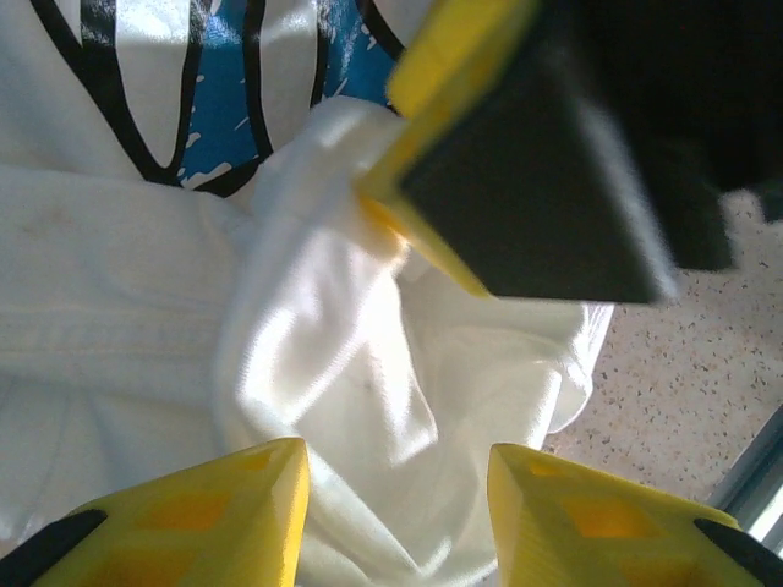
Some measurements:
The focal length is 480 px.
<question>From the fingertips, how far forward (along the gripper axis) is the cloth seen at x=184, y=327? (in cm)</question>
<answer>Only counting the approach direction, the cloth seen at x=184, y=327 is forward of the fingertip plane by 6.2 centimeters.</answer>
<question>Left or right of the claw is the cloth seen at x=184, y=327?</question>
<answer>Relative to the gripper, the cloth seen at x=184, y=327 is on the left.</answer>
